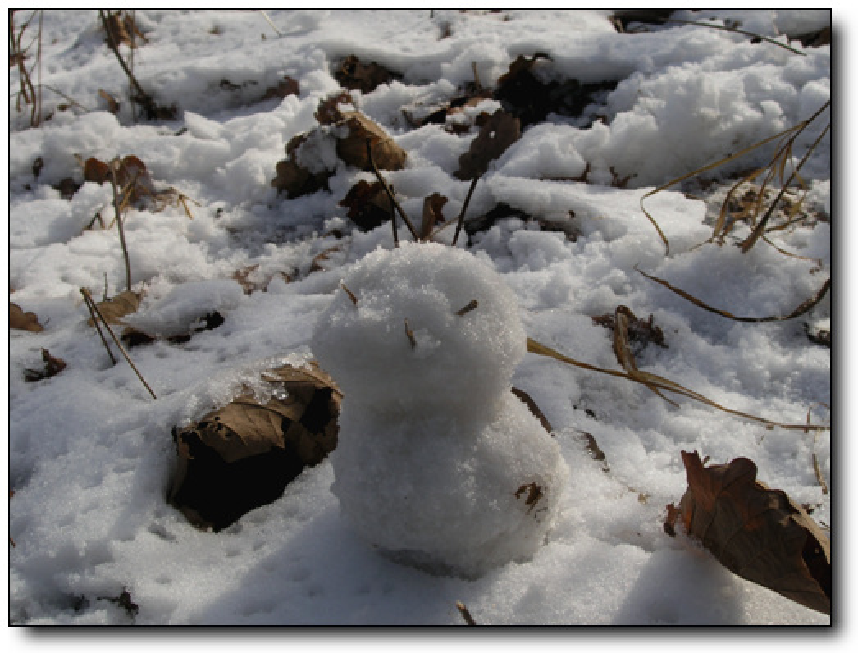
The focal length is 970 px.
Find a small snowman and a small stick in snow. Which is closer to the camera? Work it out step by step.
Small snowman: at (437, 414), depth: about 40.7 cm
Small stick in snow: at (115, 338), depth: about 56.0 cm
Compare the depths: 40.7 < 56.0
Closer to the camera: small snowman
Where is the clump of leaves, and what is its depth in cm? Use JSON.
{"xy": [255, 447], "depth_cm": 47.1}
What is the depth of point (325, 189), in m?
0.737
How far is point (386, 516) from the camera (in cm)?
40.5
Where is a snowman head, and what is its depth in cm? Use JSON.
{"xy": [422, 332], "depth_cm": 38.9}
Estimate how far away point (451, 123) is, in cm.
79.4
